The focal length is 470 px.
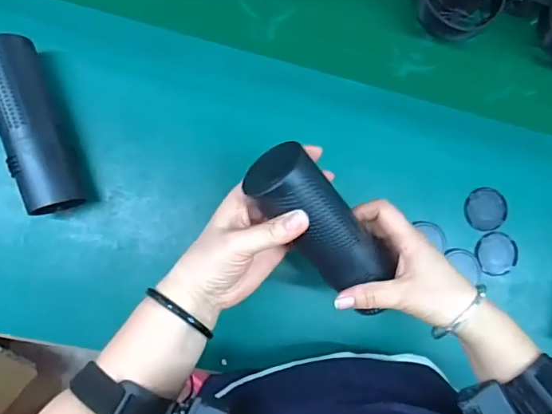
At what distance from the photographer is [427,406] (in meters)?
0.34

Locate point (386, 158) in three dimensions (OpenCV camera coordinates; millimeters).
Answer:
(132, -56, 546)

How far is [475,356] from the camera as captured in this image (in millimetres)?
357

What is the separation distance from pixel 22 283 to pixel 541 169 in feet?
1.98

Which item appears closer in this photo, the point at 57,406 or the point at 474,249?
the point at 57,406

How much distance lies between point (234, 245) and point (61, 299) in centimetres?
27.3

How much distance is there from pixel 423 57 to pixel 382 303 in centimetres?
40.0

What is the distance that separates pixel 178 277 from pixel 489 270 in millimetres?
363

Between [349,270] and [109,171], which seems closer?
[349,270]

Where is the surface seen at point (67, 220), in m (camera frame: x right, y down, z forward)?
(-0.214, 0.016, 0.512)

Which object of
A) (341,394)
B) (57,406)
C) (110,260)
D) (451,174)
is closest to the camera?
(57,406)

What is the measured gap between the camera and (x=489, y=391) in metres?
0.32

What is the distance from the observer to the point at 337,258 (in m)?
0.37

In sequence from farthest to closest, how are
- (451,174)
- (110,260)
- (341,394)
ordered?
(451,174) > (110,260) > (341,394)

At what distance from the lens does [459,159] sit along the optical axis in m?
0.57

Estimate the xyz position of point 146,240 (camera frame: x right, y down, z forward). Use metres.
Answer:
(-0.134, 0.037, 0.510)

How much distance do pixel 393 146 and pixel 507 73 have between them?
7.82 inches

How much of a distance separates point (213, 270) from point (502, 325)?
22.7 cm

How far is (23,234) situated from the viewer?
50.9 cm

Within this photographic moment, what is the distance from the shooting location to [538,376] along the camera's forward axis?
326 mm

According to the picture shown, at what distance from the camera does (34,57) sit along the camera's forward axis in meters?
0.49

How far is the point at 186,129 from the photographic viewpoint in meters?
0.53

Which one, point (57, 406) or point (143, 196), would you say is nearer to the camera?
point (57, 406)
